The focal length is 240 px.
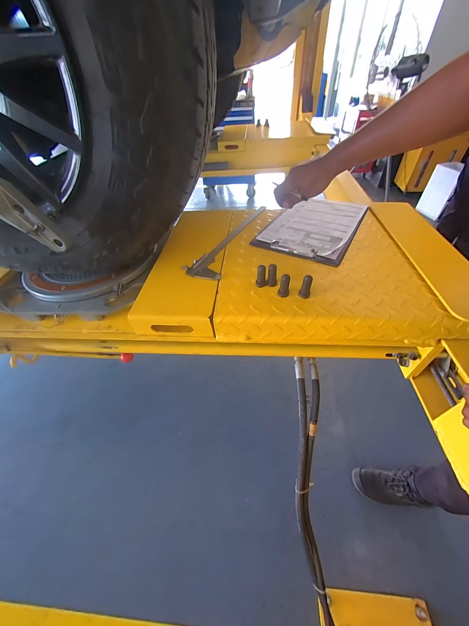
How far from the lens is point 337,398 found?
124.5 cm

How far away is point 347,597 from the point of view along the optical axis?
78.8 cm

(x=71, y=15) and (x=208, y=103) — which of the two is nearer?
(x=71, y=15)

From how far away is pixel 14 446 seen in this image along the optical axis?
108.6 cm

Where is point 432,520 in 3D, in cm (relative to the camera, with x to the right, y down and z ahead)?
(76.1, 79.8, 91.4)

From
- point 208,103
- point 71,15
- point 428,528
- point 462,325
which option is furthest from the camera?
point 428,528

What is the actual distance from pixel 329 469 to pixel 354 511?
155mm

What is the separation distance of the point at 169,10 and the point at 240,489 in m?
1.373

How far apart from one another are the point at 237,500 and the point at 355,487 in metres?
0.497

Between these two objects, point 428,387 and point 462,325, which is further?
point 428,387

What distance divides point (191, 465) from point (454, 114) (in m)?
1.384

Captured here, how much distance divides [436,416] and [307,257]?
1.356 feet

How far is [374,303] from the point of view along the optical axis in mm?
455

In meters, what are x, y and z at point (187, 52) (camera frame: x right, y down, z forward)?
(-0.059, -0.323, 0.296)

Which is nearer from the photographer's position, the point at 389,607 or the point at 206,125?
the point at 206,125

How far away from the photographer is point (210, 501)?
3.375 ft

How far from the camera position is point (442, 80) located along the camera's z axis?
320 millimetres

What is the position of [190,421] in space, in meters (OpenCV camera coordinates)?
(-0.235, 0.580, 1.271)

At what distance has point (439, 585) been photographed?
0.811m

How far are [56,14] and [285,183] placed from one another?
1.393 ft

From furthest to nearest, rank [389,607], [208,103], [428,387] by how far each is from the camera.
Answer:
1. [389,607]
2. [428,387]
3. [208,103]

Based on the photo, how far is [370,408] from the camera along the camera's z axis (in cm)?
119.1

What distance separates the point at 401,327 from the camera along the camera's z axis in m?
0.435
